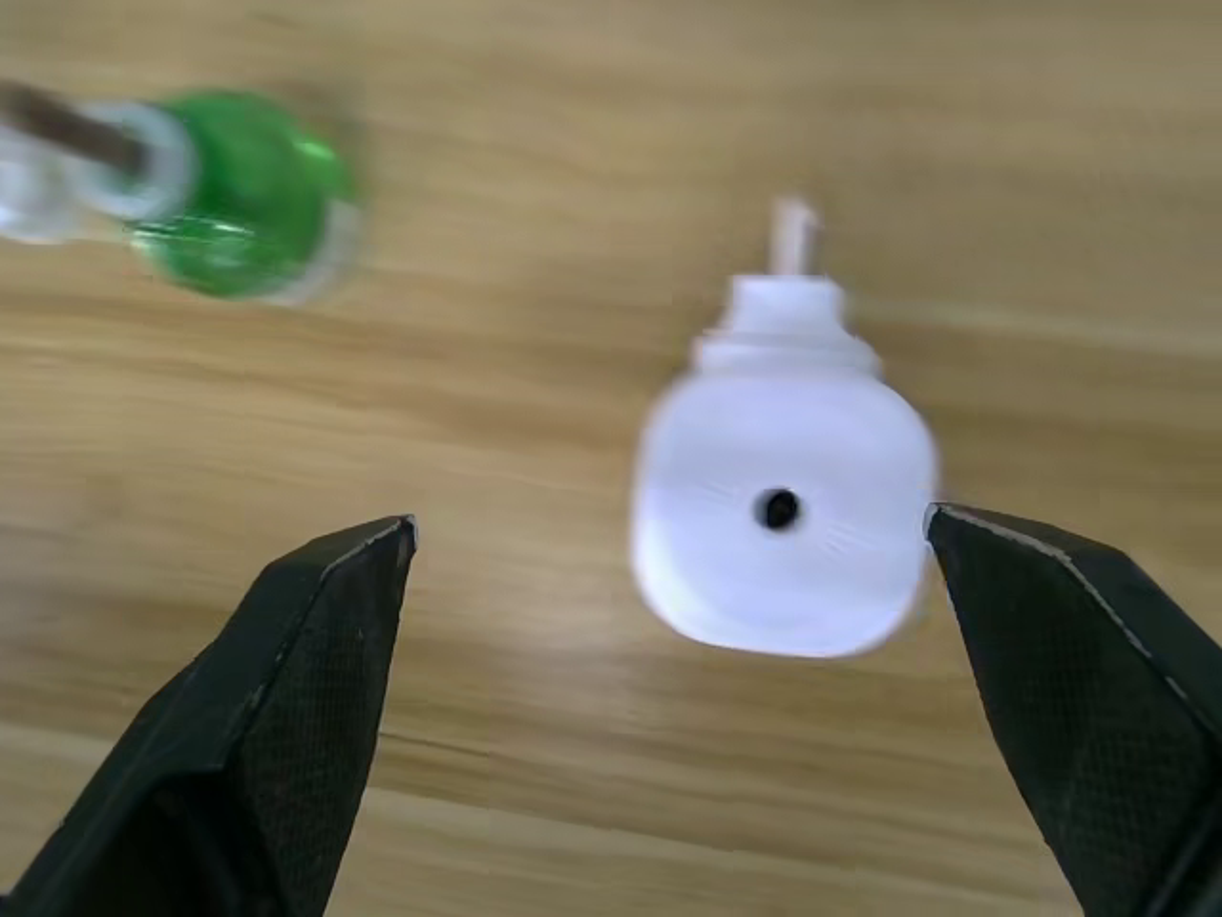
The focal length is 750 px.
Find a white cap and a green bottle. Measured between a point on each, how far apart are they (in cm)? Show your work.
White cap: pixel (787, 472), depth: about 12.5 cm
Green bottle: pixel (239, 201), depth: about 14.4 cm
Difference in the image plane: about 11.5 cm
Depth difference = 14.4 - 12.5 = 1.9 cm
Distance = sqrt(difference in the image plane^2 + depth difference^2) = sqrt(11.5^2 + 1.9^2) = 11.7 cm
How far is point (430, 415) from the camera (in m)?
0.174
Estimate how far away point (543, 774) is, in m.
0.182
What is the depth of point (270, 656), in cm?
6.4
